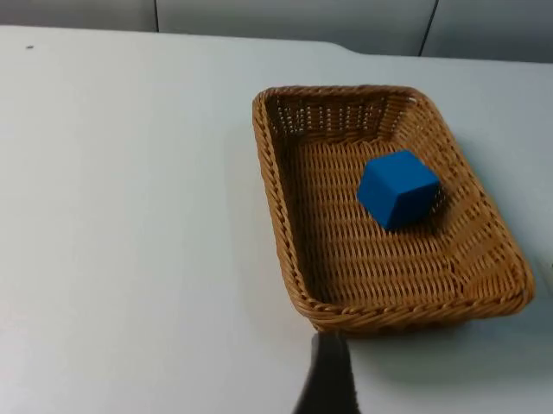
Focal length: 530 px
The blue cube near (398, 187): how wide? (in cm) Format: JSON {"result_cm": 6.8}
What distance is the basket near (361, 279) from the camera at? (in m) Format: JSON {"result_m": 0.483}
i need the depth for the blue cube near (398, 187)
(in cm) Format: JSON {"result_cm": 49.0}
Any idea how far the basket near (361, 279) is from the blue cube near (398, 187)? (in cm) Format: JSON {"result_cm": 9.2}
